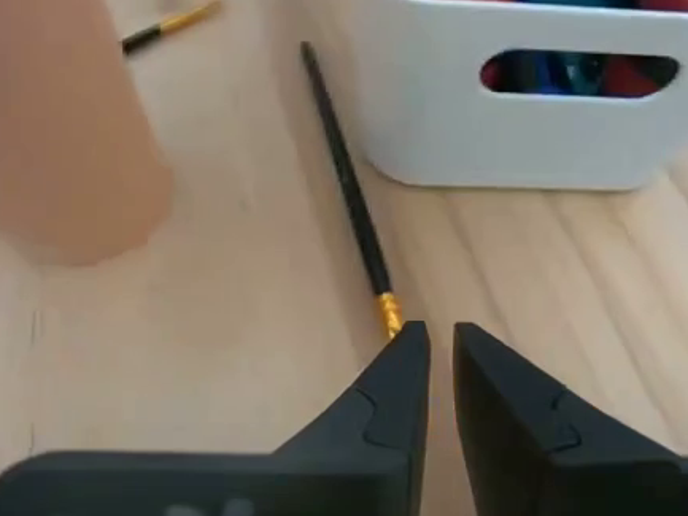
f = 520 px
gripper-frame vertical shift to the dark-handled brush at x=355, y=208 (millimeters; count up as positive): 13
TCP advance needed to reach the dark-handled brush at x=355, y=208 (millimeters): 91
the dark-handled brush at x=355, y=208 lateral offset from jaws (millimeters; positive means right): -26
